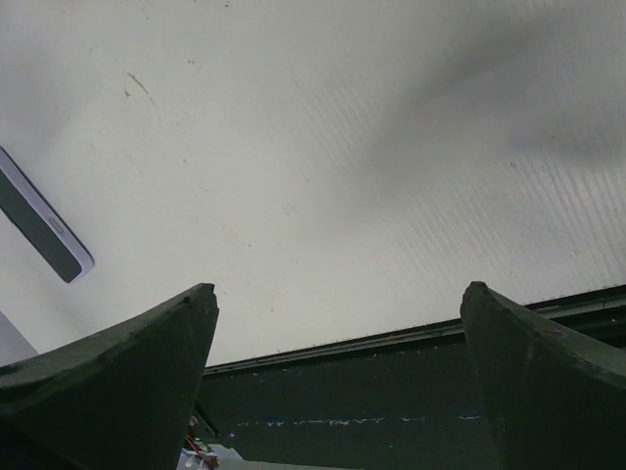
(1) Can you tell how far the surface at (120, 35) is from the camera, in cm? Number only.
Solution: 28
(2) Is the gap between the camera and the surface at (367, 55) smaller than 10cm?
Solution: no
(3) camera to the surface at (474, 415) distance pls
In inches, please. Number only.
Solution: 11
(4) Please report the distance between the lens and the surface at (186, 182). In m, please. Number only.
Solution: 0.32
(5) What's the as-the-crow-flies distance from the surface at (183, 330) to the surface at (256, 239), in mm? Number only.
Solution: 193
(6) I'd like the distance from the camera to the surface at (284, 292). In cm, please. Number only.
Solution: 33
